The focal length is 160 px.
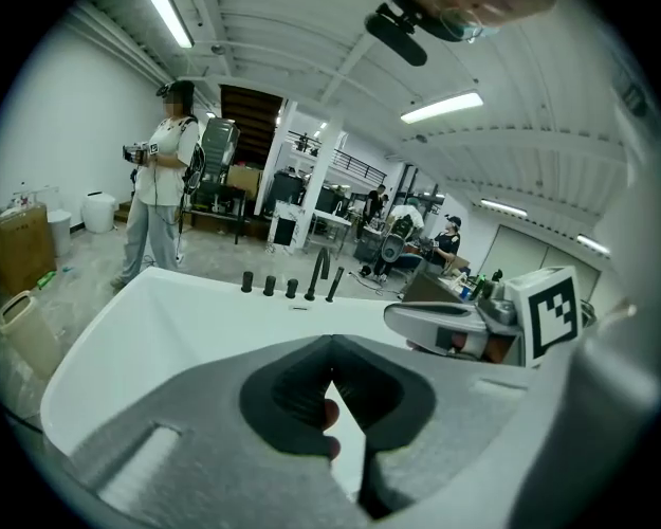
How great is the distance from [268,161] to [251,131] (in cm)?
147.4

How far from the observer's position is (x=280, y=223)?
7.766 feet

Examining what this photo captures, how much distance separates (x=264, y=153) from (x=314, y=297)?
4578mm

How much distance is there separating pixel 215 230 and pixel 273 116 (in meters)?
2.74

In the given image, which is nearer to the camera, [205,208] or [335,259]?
[205,208]

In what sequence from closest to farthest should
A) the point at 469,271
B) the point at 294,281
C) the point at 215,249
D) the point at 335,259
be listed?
the point at 294,281, the point at 215,249, the point at 335,259, the point at 469,271

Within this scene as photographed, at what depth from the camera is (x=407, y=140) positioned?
2724mm

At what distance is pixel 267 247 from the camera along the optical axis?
97.14 inches

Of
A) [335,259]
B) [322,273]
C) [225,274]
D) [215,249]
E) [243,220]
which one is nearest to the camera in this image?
[322,273]

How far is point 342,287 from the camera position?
234.5 centimetres

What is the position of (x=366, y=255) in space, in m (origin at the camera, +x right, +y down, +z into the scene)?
(0.845, -0.211, 3.686)

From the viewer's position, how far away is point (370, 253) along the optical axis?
11.889ft

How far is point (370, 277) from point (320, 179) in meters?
2.09

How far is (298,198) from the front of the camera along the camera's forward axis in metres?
3.11

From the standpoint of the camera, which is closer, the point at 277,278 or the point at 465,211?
the point at 277,278

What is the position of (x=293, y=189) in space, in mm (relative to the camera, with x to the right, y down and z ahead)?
(-740, -1485, 2955)

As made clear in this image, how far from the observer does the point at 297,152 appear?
24.546 feet

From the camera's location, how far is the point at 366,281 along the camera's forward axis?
279.8cm

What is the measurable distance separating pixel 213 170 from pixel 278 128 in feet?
4.86

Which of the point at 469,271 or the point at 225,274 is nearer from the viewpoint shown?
the point at 225,274

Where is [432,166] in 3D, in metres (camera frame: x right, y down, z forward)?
(2.685, -2.582, 3.381)

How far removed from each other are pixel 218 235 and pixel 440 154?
4803 mm

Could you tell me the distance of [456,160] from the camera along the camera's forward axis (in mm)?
2521
